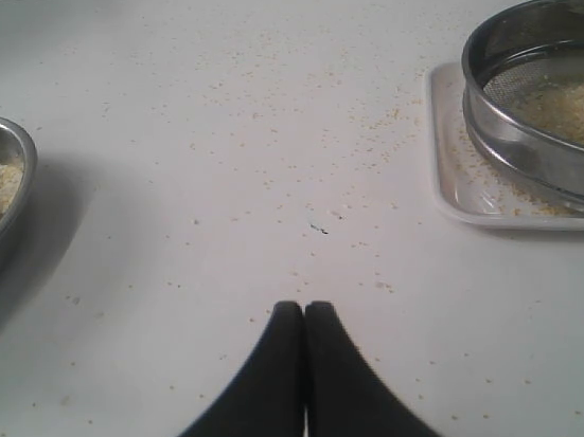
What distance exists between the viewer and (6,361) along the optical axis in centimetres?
28.5

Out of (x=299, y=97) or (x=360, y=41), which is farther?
(x=360, y=41)

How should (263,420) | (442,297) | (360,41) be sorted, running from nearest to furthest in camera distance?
(263,420) < (442,297) < (360,41)

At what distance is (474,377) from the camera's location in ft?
0.815

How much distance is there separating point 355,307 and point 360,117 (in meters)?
0.185

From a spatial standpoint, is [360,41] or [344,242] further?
[360,41]

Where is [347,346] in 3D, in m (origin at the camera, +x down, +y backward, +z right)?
(0.023, -0.094, 0.010)

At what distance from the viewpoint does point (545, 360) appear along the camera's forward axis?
0.823 ft

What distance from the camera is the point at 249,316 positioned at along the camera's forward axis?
287 millimetres

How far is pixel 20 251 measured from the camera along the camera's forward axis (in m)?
0.345

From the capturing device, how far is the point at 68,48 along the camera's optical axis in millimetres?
579

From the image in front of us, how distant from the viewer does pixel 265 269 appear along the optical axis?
0.310m

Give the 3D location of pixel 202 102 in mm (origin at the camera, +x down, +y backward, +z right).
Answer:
(-103, -460, -79)

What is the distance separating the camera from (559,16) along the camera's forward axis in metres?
0.398

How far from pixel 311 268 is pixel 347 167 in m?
0.096

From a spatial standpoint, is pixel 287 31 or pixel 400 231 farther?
pixel 287 31

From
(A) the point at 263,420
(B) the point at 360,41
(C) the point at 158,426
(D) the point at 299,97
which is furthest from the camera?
(B) the point at 360,41

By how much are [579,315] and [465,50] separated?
0.626ft

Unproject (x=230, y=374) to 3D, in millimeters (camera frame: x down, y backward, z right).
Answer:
(77, -264, -31)

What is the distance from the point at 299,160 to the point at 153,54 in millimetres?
252

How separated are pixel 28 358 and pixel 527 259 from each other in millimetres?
278

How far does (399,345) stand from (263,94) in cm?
27.1

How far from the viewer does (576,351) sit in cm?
25.2
